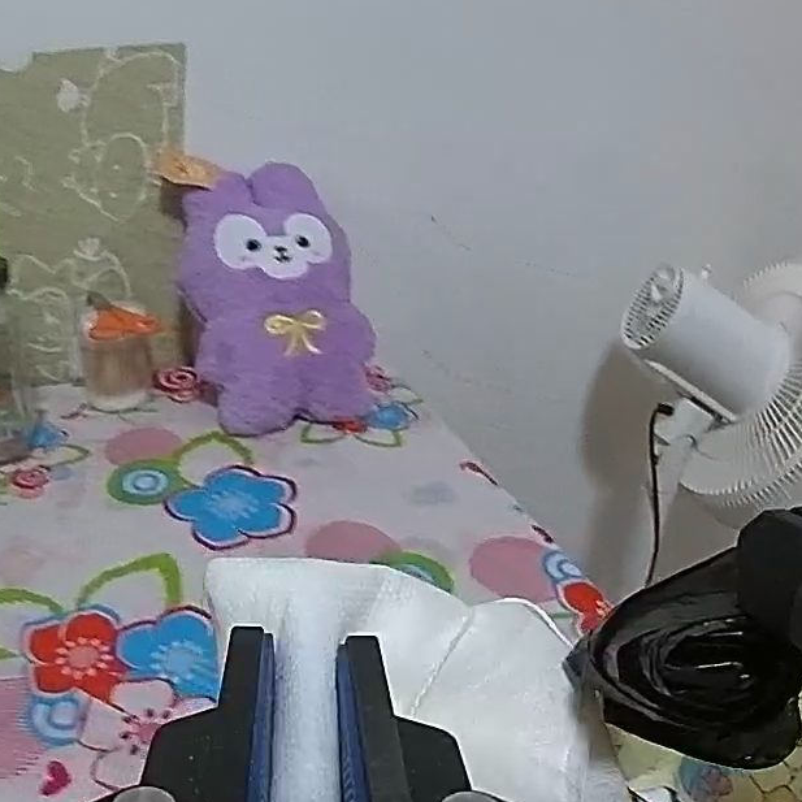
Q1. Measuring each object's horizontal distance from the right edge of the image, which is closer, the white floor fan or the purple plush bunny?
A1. The white floor fan.

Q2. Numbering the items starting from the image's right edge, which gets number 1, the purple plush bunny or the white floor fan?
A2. The white floor fan.

